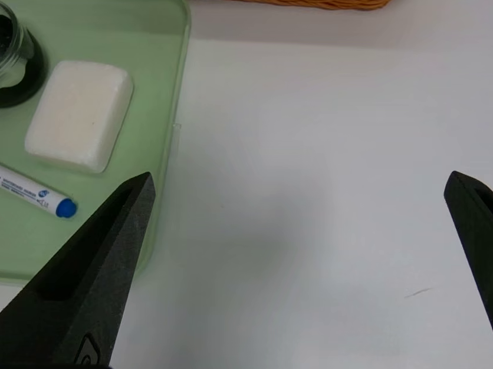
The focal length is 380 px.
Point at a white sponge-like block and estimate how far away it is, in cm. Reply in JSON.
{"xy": [77, 120], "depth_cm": 28.9}
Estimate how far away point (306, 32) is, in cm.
34.2
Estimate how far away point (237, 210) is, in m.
0.298
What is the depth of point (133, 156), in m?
0.310
